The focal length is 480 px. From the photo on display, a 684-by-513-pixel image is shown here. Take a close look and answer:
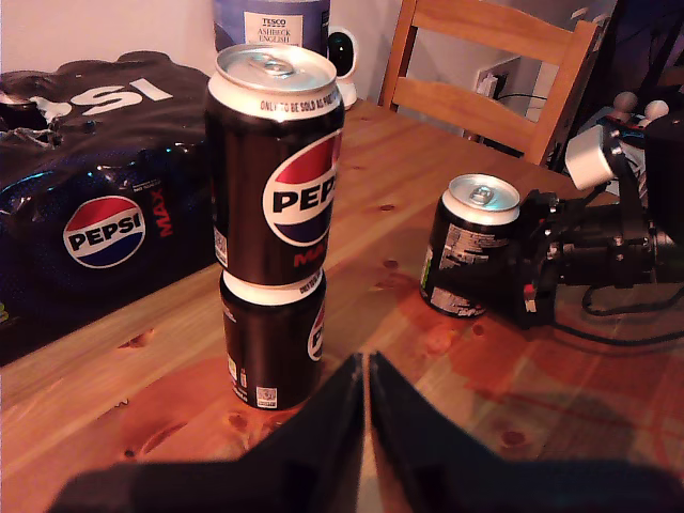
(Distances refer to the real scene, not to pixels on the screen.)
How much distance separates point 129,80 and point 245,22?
17.7 cm

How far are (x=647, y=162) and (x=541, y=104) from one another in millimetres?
1297

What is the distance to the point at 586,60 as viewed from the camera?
0.69 metres

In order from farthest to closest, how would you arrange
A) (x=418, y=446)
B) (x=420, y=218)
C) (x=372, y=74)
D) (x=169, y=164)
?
(x=372, y=74)
(x=420, y=218)
(x=169, y=164)
(x=418, y=446)

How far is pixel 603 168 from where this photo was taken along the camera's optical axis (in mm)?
321

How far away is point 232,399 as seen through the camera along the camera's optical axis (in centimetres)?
34.3

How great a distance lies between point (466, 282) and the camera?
0.38m

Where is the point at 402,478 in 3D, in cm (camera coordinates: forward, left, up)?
(8.5, -0.9, -3.8)

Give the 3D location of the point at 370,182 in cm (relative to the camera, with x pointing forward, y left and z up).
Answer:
(60.9, -2.6, 10.1)

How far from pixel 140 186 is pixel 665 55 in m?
2.94

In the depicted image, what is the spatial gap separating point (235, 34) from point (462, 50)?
0.81 meters

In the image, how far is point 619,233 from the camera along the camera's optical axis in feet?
1.11

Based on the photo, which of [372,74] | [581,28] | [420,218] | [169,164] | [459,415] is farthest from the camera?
[372,74]

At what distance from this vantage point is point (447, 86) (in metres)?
0.83

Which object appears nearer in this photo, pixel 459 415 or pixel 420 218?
pixel 459 415

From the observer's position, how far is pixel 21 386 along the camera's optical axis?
0.34 meters

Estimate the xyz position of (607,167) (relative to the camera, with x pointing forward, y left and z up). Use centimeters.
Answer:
(32.0, -17.0, 6.3)

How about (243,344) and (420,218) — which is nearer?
(243,344)

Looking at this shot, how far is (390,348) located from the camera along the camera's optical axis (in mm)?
392

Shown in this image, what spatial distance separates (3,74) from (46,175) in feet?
0.80

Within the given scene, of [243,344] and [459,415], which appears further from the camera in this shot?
[459,415]

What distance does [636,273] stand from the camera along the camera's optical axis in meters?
0.34

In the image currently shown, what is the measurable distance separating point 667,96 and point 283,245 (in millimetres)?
2718
